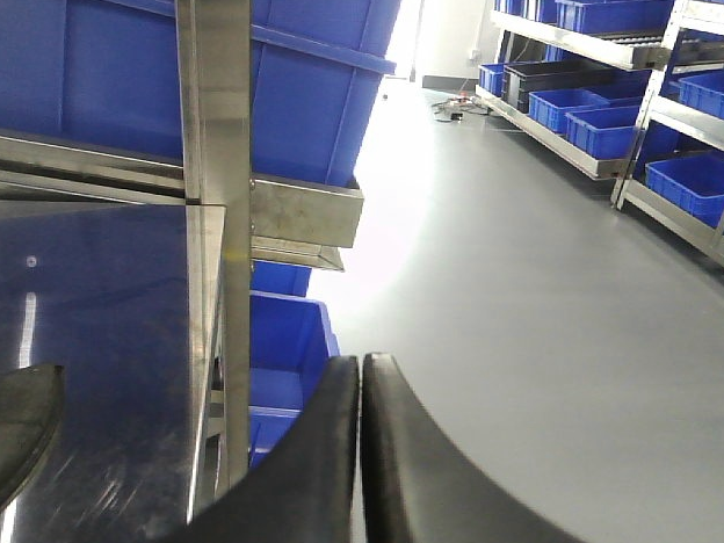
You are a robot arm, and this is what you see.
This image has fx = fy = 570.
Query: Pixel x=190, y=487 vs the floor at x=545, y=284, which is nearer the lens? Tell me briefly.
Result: It looks like pixel x=190, y=487 is nearer.
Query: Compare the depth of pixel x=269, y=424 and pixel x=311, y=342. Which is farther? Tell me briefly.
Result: Looks like pixel x=311, y=342.
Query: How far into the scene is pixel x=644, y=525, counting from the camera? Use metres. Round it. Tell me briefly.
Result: Looks like 1.5 meters.
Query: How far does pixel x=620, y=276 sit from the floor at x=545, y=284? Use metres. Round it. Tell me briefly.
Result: Looks like 0.4 meters.
